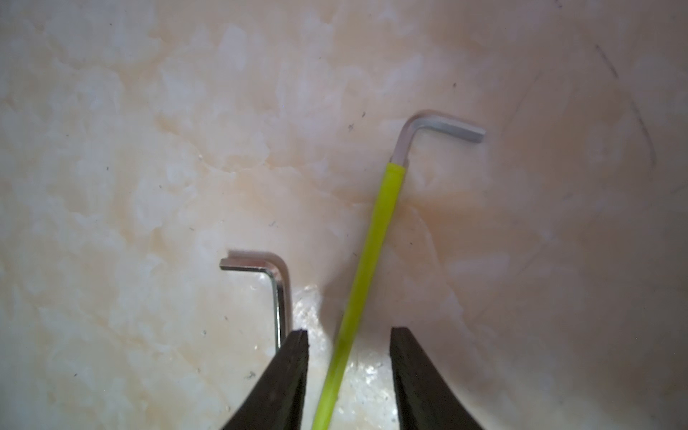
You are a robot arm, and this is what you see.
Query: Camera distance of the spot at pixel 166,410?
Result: Approx. 5.0 in
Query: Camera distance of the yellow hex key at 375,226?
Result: Approx. 4.0 in
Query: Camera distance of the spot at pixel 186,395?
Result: Approx. 4.9 in
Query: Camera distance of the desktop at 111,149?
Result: Approx. 5.0 in
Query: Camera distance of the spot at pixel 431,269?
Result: Approx. 4.0 in
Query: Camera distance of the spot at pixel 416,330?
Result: Approx. 4.1 in
